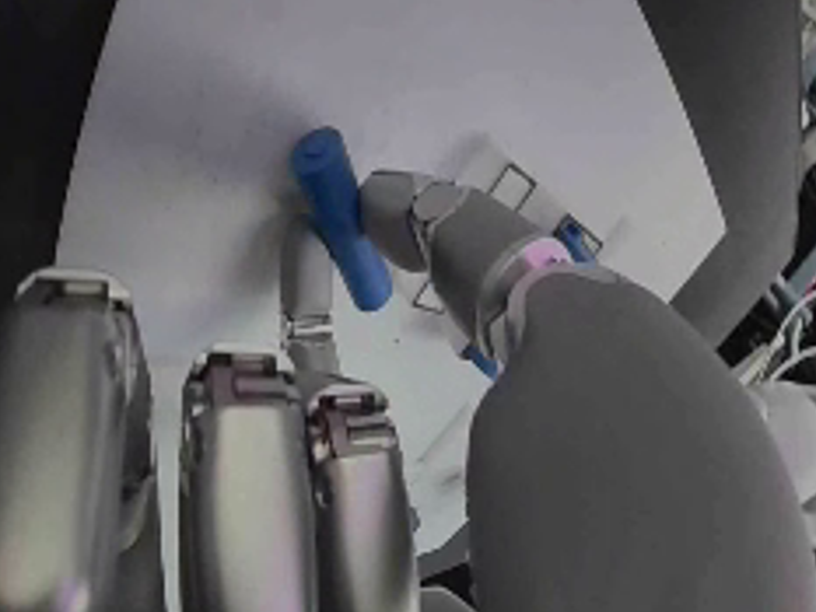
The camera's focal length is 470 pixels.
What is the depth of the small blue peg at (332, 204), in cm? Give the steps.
Real size: about 5.2 cm
Opposite edges: (309, 135), (369, 310)
Apparent size = sqrt((369 - 309)^2 + (310 - 135)^2) = 185 px
Depth = focal length * real size / apparent size = 470 * 5.2 / 185 = 13.2 cm
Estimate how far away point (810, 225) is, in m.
1.572
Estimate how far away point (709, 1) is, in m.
0.162
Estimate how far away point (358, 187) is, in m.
0.142
